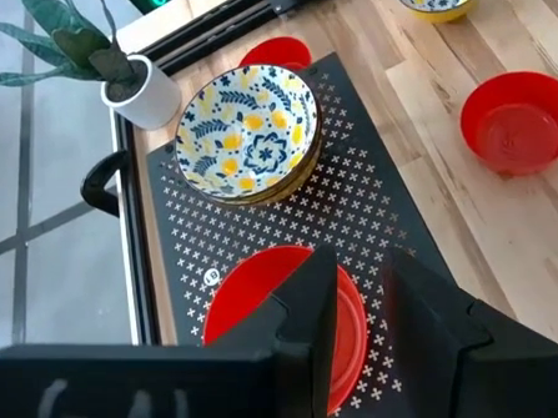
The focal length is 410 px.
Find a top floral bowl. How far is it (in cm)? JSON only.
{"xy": [247, 126], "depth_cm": 35.6}
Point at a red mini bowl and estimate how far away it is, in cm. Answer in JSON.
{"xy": [522, 111], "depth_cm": 47.8}
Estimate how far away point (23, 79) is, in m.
0.492
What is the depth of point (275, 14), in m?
0.671
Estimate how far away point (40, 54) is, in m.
0.525
